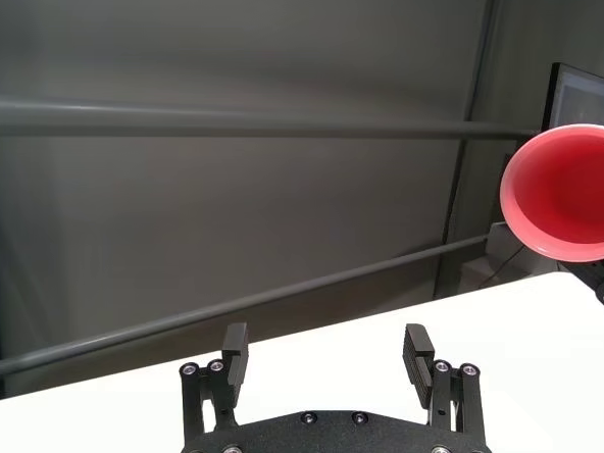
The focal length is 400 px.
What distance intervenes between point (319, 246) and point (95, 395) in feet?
2.534

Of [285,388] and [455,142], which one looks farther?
[455,142]

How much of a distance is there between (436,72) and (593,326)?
0.833m

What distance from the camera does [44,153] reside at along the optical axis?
2.168 ft

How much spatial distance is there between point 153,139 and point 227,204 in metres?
0.209

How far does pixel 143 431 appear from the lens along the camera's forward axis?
0.328 meters

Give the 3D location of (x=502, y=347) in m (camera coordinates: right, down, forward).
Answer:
(0.248, 0.150, 0.490)

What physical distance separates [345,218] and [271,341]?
68.7 cm

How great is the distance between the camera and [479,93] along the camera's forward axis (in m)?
1.288

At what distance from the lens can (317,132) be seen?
2.369 ft

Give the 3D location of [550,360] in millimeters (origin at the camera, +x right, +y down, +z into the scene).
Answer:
(297, 161, 471)

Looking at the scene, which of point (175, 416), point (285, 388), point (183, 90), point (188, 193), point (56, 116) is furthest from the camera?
point (188, 193)

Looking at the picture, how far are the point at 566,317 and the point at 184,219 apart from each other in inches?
27.54

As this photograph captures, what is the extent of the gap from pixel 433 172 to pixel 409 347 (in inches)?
47.01

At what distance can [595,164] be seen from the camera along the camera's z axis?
21.7 cm

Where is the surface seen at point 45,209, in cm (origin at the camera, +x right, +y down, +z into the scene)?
(-44.2, -2.9, 68.7)

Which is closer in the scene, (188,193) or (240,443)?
(240,443)

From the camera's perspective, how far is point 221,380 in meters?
0.146

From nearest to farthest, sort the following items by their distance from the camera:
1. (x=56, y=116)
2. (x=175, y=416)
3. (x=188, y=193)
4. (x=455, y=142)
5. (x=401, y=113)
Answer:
1. (x=175, y=416)
2. (x=56, y=116)
3. (x=188, y=193)
4. (x=401, y=113)
5. (x=455, y=142)

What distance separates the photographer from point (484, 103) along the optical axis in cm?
132.8

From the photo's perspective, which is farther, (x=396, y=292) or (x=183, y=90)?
(x=396, y=292)

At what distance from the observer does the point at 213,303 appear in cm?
94.7

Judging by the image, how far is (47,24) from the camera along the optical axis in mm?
617
